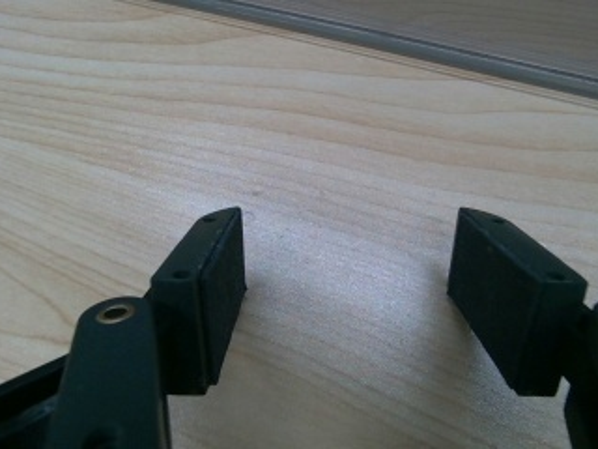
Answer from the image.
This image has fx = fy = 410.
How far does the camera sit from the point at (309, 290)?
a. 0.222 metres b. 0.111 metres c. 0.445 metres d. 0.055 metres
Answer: b
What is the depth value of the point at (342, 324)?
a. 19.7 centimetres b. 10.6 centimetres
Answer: b
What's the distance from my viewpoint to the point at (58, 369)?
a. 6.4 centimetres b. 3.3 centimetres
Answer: a
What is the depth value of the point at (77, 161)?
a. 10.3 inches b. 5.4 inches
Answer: b
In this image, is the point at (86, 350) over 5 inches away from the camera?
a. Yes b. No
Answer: b
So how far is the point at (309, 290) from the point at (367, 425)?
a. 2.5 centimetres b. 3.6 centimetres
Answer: b
